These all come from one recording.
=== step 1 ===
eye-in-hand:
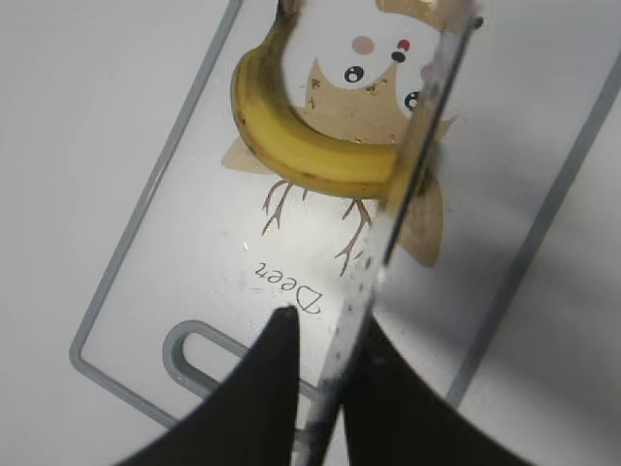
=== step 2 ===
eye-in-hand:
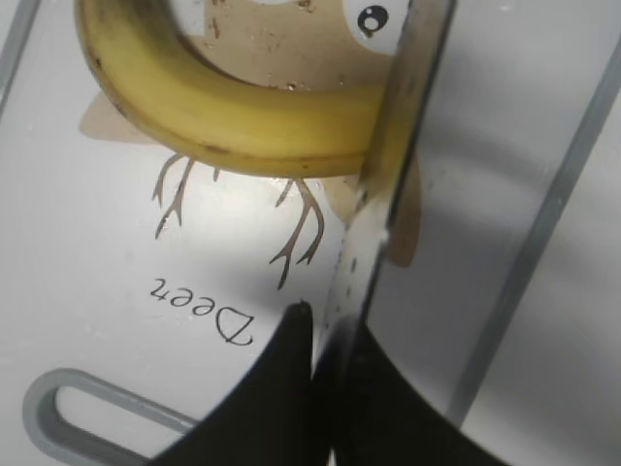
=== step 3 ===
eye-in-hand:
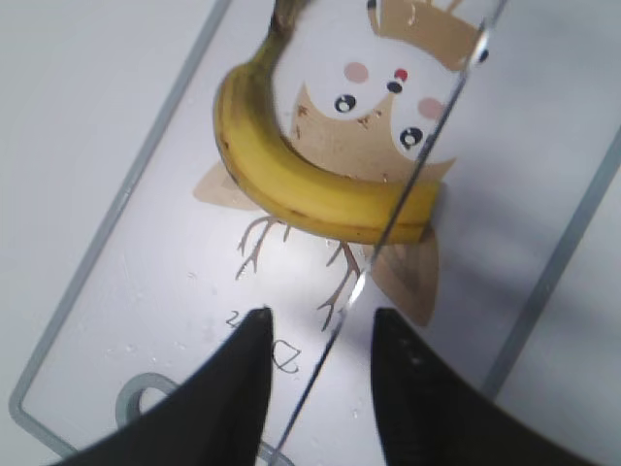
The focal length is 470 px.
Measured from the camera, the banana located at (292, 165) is 9.1 inches away.
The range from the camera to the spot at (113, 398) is 10.4 inches.
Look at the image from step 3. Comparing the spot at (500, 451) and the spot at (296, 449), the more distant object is the spot at (296, 449).
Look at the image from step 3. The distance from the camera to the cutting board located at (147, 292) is 10.4 inches.
